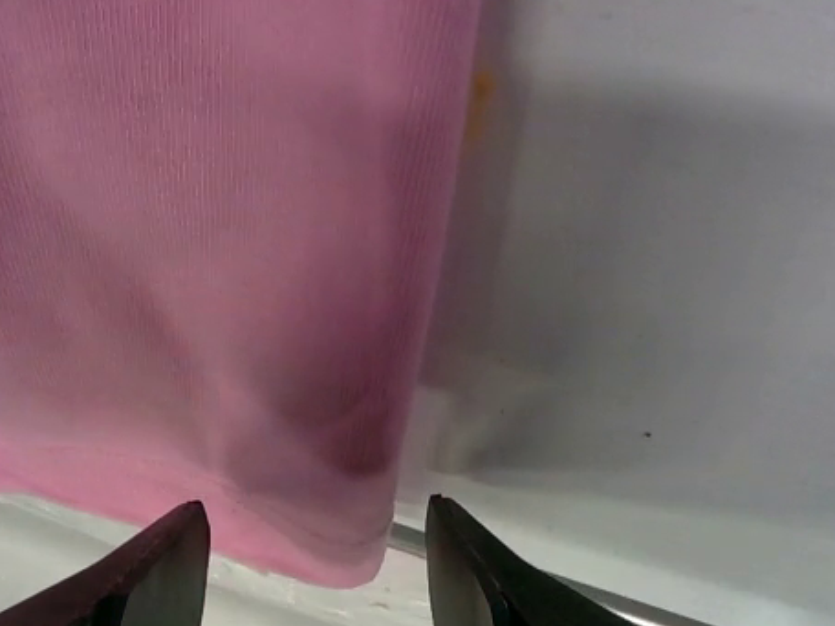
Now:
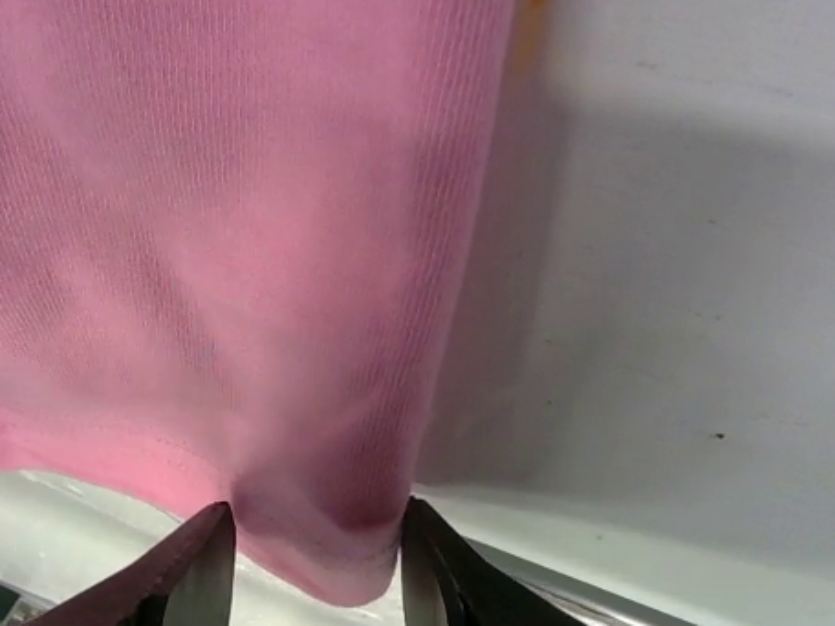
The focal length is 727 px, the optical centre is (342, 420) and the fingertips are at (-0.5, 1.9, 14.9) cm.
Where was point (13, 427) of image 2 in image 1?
out of view
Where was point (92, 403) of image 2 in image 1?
[74, 427]
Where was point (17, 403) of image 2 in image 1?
[3, 428]
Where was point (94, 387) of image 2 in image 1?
[75, 410]
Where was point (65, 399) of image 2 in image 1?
[48, 424]
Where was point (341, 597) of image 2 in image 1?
[335, 583]
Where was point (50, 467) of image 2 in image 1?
[31, 490]
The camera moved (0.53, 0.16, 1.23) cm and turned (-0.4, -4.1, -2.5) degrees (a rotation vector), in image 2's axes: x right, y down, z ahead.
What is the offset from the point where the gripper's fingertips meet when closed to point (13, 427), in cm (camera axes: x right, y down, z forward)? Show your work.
Same point in image 1: out of view, so can't triangulate
Depth by eye ≈ 15.4 cm
Right of the camera = (x - centre x) * depth / focal length = (13 - 342) * 15.4 / 727 = -7.0 cm
Down from the camera = (y - centre y) * depth / focal length = (427 - 420) * 15.4 / 727 = 0.1 cm
Offset = (right, down, depth) - fingertips = (-7.0, 0.1, 15.4) - (-0.5, 1.9, 14.9) = (-6.5, -1.8, 0.5) cm
Would the fingertips close on that exact spot? no
